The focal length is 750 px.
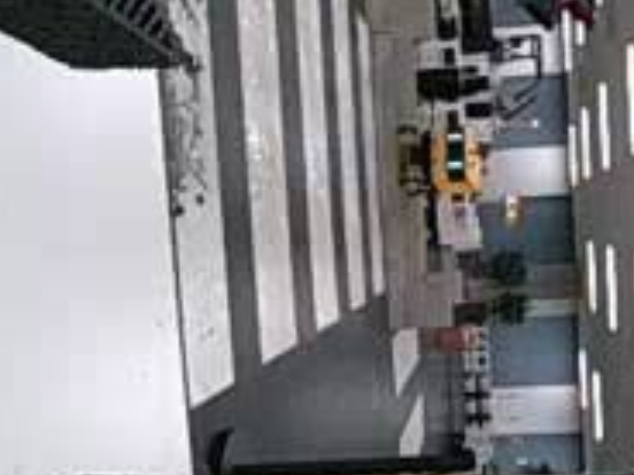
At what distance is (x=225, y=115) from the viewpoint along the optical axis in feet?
9.679

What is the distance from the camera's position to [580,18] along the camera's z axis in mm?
6155

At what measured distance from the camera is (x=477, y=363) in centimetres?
976.9

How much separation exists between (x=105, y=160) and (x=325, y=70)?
4.227 m

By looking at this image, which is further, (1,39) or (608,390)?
(608,390)

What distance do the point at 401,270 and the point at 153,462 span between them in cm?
641.9

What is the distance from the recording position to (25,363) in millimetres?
445

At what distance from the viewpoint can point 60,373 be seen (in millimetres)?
475

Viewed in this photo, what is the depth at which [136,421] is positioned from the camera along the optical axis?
0.557 meters

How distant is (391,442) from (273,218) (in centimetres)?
335.0

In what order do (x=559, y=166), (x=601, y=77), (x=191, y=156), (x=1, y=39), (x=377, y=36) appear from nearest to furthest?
(x=1, y=39), (x=191, y=156), (x=377, y=36), (x=601, y=77), (x=559, y=166)

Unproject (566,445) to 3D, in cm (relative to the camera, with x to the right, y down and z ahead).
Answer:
(329.0, 276.0, 938.2)

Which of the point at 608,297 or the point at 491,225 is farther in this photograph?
the point at 491,225

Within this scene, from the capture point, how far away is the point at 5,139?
1.459 feet

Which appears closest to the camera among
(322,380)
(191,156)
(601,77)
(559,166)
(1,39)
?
(1,39)

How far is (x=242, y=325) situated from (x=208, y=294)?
0.352m

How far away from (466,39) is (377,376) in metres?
4.432

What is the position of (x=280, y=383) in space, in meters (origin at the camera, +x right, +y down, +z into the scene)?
(-0.147, 0.658, 3.407)

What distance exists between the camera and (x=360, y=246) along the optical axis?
17.642 ft

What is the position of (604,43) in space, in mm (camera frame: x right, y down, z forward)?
(3210, -2189, 8019)

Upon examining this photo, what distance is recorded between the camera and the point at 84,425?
0.494 m

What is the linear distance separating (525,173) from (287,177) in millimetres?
6524
